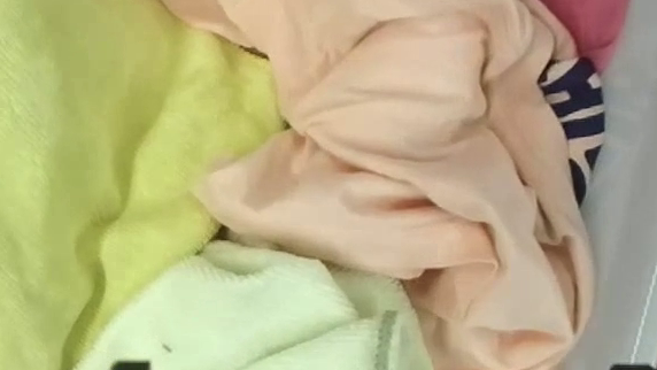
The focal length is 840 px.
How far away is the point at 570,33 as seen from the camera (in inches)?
14.99

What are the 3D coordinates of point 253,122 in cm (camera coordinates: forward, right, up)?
(36.5, -3.3, 2.7)

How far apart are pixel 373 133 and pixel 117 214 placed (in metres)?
0.106

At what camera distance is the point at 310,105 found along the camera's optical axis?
344mm

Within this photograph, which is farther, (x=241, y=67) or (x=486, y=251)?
(x=241, y=67)

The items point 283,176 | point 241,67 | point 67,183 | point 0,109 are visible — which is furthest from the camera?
point 241,67

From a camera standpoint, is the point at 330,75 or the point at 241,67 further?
the point at 241,67

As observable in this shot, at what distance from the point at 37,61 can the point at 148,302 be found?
99mm

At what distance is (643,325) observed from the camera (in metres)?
0.335

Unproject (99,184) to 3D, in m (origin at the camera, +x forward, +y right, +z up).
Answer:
(0.320, -0.089, 0.001)

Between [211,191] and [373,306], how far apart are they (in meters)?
0.079

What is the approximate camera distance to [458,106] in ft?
1.128

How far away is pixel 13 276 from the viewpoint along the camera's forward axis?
11.25 inches

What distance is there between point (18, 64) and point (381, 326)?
0.156 metres

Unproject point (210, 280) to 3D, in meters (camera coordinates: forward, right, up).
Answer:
(0.308, -0.044, -0.035)

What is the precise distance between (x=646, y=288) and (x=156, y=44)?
21.8cm

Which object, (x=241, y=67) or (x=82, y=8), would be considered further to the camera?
(x=241, y=67)

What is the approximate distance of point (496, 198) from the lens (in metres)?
0.319

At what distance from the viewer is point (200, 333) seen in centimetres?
31.1

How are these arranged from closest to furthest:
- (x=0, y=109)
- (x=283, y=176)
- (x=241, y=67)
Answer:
(x=0, y=109)
(x=283, y=176)
(x=241, y=67)

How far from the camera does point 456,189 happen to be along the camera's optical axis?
0.315 m

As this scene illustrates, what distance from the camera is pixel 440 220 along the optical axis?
1.058 ft

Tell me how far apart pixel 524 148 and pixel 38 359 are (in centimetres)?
21.4
